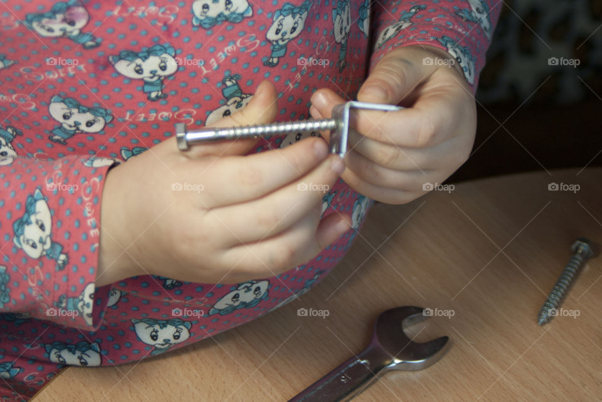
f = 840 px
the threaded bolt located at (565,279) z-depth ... 0.39 m.
